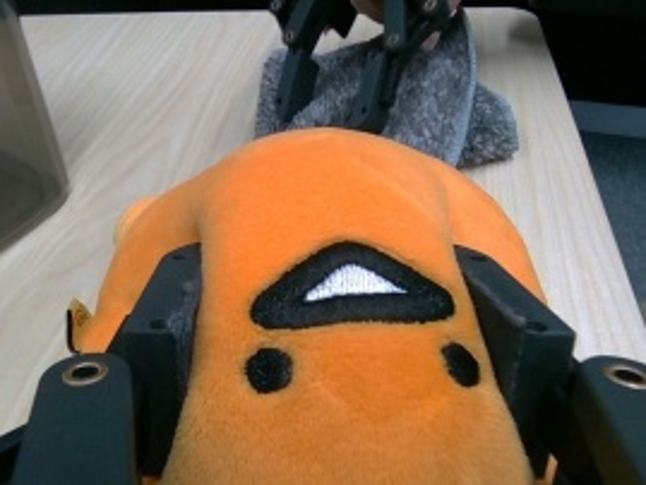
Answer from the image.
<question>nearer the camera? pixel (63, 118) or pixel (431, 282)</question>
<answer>pixel (431, 282)</answer>
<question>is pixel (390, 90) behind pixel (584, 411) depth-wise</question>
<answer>yes</answer>
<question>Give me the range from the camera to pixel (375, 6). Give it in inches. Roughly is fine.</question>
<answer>11 inches</answer>
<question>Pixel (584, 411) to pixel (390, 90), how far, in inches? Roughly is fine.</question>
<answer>8 inches</answer>
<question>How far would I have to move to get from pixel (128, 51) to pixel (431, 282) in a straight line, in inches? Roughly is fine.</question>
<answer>16 inches</answer>
